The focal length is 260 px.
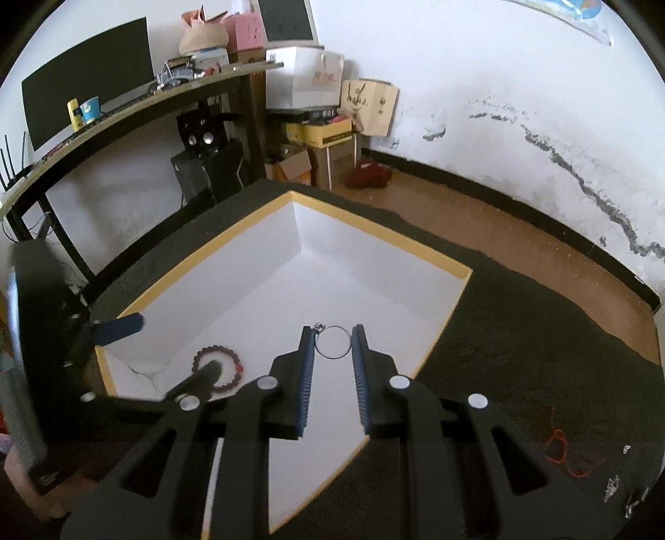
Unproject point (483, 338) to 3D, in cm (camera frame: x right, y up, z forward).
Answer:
(19.0, -8.4, 27.8)

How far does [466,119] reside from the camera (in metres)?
1.061

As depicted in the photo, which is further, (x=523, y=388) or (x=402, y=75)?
(x=402, y=75)

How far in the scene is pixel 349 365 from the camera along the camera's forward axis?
0.265 metres

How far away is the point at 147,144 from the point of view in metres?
0.854

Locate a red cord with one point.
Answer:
[561, 453]

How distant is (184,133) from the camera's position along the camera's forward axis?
842mm

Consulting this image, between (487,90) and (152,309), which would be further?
(487,90)

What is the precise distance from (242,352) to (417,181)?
1.489m

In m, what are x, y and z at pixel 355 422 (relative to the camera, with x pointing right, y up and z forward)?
(0.021, -0.149, 0.222)

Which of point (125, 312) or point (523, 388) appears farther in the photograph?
point (523, 388)

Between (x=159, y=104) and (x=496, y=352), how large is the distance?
929 mm

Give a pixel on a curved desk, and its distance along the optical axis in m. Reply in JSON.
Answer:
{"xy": [147, 103], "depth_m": 0.421}

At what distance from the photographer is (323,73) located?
1.022 meters

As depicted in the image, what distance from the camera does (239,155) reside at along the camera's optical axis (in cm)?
95.9

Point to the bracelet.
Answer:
(233, 356)

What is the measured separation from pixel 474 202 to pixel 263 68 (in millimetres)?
1291

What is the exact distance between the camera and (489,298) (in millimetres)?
318

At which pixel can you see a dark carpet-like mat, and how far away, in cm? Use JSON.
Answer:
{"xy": [520, 332], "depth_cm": 27.4}

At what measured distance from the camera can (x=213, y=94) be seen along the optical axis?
0.602 meters

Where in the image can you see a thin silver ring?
(319, 327)

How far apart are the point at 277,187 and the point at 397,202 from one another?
907 millimetres
